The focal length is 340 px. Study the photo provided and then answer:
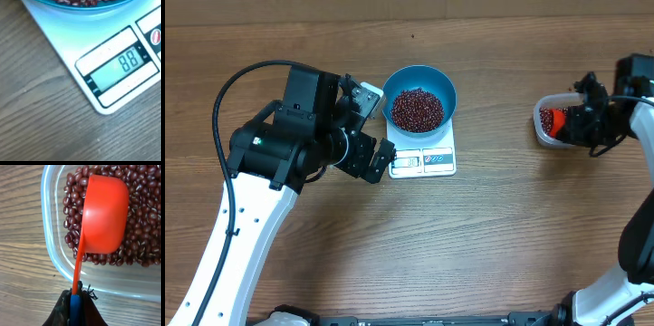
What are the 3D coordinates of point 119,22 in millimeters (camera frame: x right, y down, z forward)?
(39, -57, 332)

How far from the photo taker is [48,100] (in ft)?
1.138

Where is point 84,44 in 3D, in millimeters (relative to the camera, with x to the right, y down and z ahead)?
(5, -35, 330)

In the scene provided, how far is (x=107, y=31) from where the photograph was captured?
0.331 m

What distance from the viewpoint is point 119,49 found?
1.085 ft

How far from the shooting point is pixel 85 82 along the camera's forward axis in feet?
1.081

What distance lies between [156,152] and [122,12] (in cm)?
14.4

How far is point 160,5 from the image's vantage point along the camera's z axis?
334 millimetres

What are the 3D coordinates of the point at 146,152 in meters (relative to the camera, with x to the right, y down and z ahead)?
(0.068, 0.073, 0.339)

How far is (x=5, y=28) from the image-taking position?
0.356 metres

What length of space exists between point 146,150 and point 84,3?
0.157m

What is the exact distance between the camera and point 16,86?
0.349 meters

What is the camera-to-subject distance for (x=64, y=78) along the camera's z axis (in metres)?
0.349

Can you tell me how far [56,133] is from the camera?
1.125 ft
